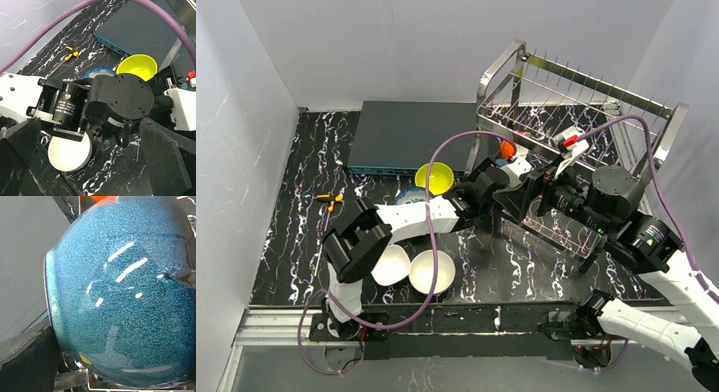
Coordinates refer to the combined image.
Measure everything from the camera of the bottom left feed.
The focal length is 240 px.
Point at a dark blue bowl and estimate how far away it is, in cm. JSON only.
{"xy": [124, 290], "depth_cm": 9.4}
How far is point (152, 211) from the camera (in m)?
0.10
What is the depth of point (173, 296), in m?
0.09
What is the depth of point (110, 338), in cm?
9.9
